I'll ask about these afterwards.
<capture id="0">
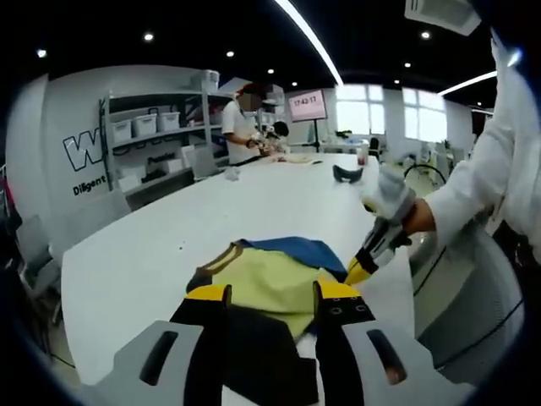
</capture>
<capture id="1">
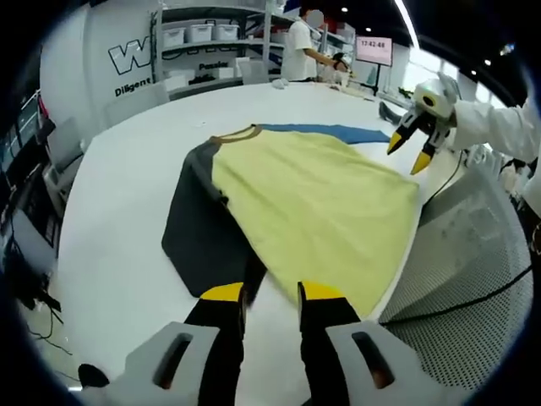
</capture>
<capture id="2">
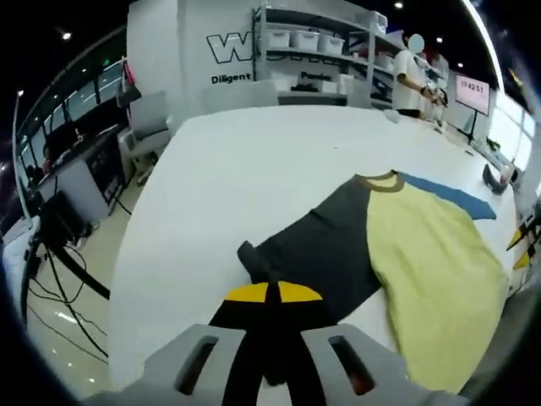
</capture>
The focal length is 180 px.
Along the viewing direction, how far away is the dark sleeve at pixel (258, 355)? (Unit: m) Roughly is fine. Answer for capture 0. 0.2 meters
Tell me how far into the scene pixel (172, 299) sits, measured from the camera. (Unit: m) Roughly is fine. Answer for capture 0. 0.3 meters
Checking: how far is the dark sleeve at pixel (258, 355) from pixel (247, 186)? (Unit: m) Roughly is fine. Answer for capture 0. 0.9 meters
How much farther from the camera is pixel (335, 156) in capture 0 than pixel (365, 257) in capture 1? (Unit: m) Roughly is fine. 1.5 meters
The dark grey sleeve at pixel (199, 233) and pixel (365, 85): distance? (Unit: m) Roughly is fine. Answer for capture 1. 2.3 meters
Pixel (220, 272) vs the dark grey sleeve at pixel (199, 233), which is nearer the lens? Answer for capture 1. pixel (220, 272)
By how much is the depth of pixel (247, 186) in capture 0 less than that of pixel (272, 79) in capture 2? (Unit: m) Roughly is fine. 0.8 meters
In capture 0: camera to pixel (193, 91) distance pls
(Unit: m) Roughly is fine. 2.0 meters
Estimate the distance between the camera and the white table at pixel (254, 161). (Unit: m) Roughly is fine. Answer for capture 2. 0.4 meters
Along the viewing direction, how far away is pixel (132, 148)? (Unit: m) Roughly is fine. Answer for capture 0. 1.9 meters
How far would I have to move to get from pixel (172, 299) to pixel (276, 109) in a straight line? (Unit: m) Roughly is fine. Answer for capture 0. 5.2 meters
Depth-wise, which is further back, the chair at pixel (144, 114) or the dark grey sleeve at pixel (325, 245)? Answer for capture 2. the chair
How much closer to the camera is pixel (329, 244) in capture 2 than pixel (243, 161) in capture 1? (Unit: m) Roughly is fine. 0.1 meters
